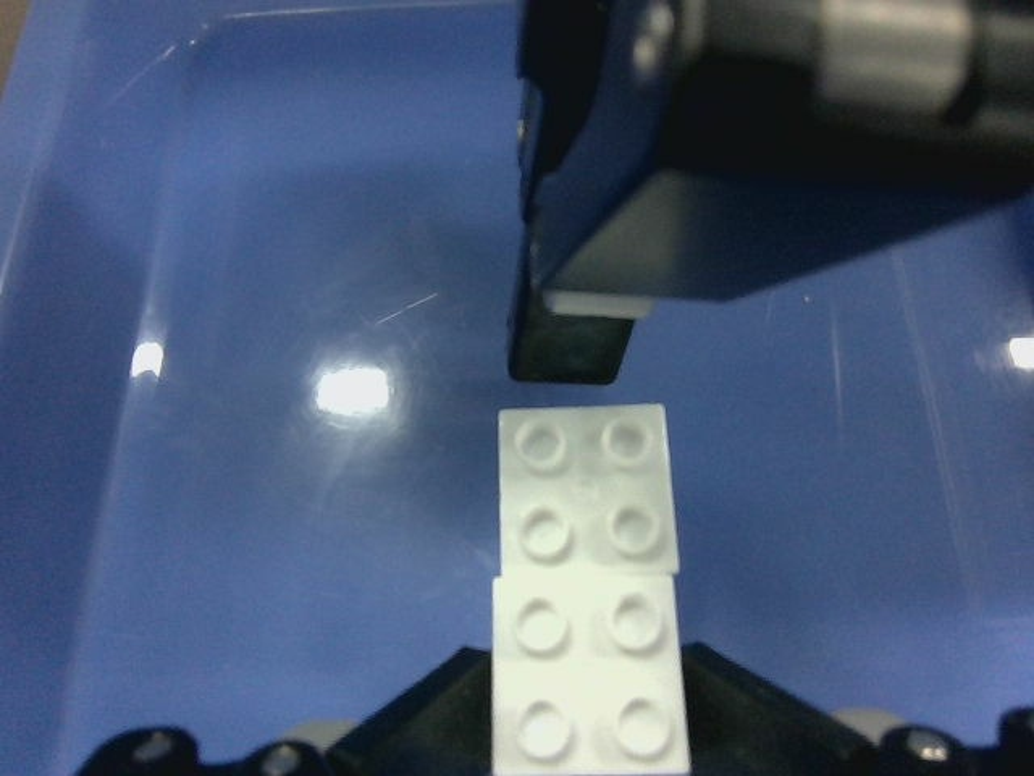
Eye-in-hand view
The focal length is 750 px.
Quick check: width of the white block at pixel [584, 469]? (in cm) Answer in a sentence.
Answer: Edge to edge, the white block at pixel [584, 469] spans 3.1 cm.
